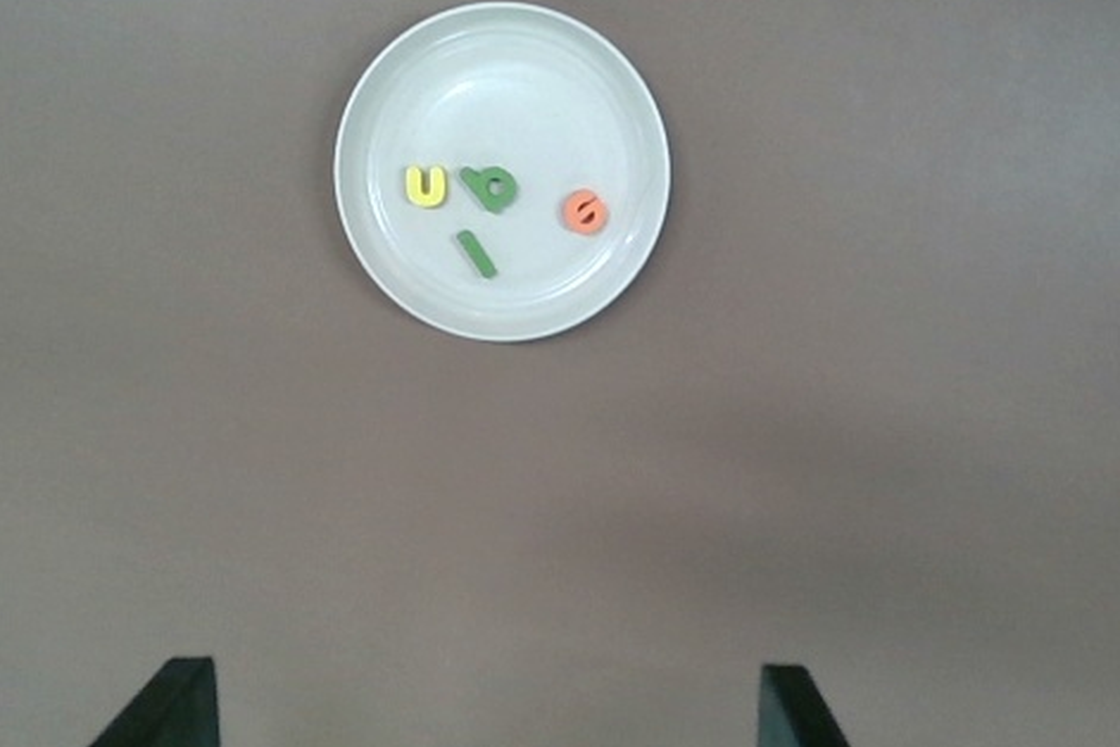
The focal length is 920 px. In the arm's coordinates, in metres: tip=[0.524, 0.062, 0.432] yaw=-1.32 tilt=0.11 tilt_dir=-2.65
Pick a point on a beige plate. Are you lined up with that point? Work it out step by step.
Beige plate: at (505, 60)
Spot straight below the gripper: (515, 293)
Gap right in the picture: about -0.004 m
Gap up in the picture: about 0.141 m
Picture right, in the arm's axes = (cos(yaw), sin(yaw)) = (cos(-1.32), sin(-1.32)) = (0.248, -0.969)
Picture up, in the arm's axes = (-sin(yaw), cos(yaw)) = (0.969, 0.248)
Move = gap right * picture right + gap up * picture up = -0.004 * (0.248, -0.969) + 0.141 * (0.969, 0.248) = (0.136, 0.039) m
Goal = tip + move = (0.524, 0.062) + (0.136, 0.039) = (0.660, 0.101) m
Length of the move = sqrt(0.136^2 + 0.039^2) = 0.141 m
Lined up (within 0.02 m)? 0.141 >= 0.02, so no
